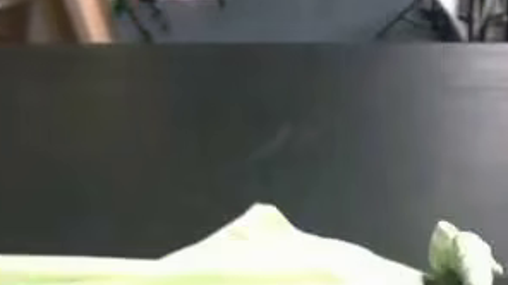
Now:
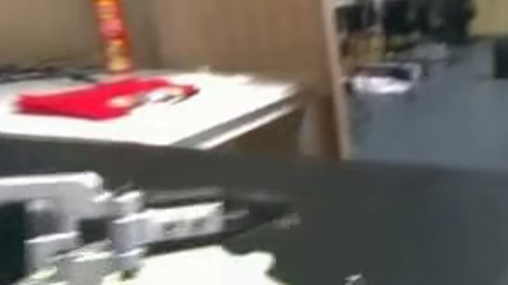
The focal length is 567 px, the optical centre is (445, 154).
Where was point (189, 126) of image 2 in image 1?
out of view
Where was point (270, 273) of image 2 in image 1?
out of view
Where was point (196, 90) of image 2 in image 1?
out of view
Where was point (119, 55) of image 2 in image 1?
out of view
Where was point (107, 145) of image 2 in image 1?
out of view
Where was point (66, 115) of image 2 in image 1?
out of view
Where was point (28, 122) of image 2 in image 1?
out of view
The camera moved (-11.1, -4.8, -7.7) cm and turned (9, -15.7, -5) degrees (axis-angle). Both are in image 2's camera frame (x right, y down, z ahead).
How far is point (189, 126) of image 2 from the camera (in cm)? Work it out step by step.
Match in image 1: out of view, so can't triangulate
Depth ~ 96.4 cm
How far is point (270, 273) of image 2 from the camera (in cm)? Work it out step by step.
Match in image 1: out of view, so can't triangulate
Depth ~ 45.4 cm
